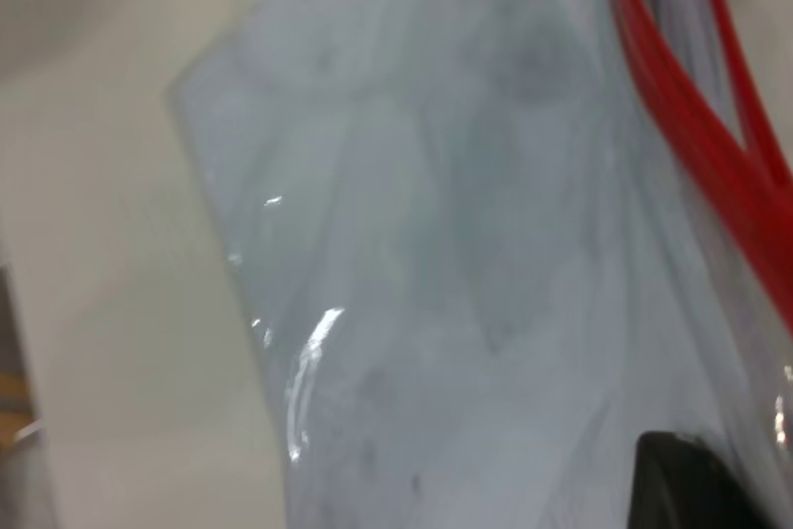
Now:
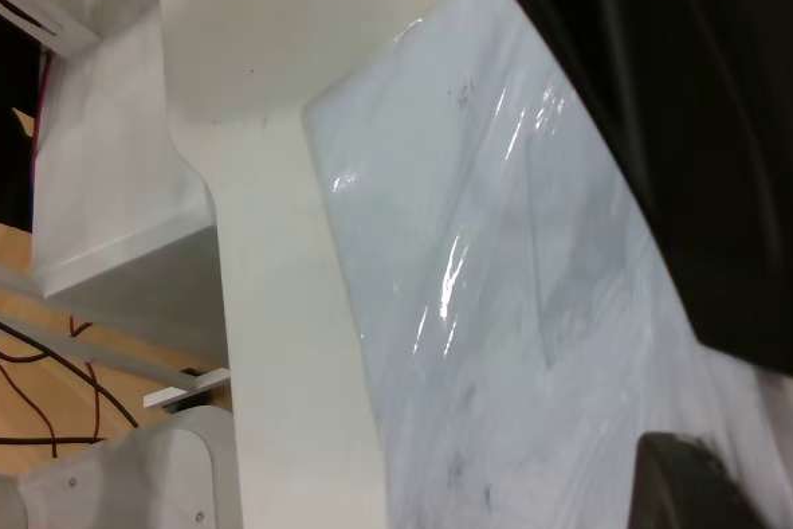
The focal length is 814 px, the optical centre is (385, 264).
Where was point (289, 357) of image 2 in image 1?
[95, 335]
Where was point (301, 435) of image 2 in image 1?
[113, 407]
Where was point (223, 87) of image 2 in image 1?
[8, 80]
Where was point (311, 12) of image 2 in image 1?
out of view
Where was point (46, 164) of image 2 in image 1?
out of view
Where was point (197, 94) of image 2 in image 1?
out of view
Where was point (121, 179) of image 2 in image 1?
out of view
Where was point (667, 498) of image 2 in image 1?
on the gripper
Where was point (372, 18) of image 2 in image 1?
out of view
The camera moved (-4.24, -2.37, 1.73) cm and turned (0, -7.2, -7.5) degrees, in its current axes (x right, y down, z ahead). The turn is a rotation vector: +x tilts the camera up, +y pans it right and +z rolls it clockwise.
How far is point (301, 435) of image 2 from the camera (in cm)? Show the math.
In image 1: (113, 407)
Lens distortion: small
Corrected for the turn = (113, 407) rotated by (0, 7.2, 7.5) degrees = (207, 373)
Parallax in x = 207 − 301 = -94 px
Pixels from centre = 207 − 385 = -178 px
Depth = (focal length × move right − pixels from centre × move ahead) / parallax = (814 × (-4.24) − (-178) × 1.73) / (-94) = (-3451.36 − (-307.94)) / (-94) = -3143.42 / (-94) = 33.4 cm
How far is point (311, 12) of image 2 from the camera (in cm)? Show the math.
In image 1: out of view, so can't triangulate
Depth by eye ≈ 42.4 cm
